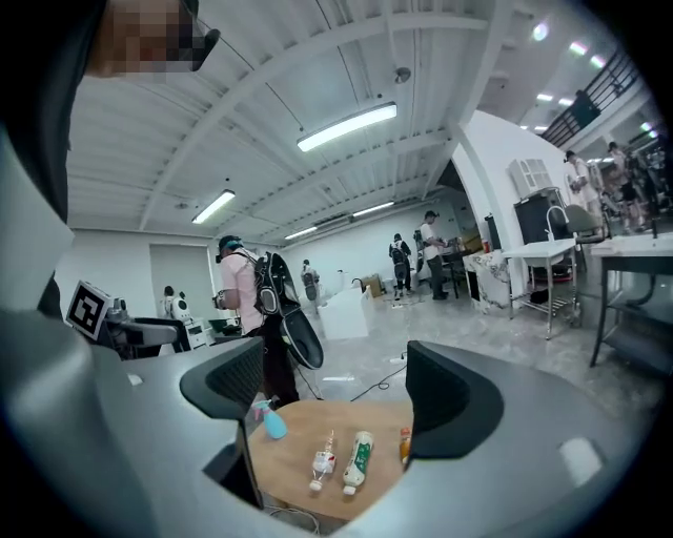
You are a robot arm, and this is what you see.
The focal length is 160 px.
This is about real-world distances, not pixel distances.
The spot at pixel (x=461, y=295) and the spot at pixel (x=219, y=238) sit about 5.83m from each other.
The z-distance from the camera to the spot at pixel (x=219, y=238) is 3.74m.
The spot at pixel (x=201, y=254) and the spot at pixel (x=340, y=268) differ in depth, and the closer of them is the spot at pixel (x=201, y=254).
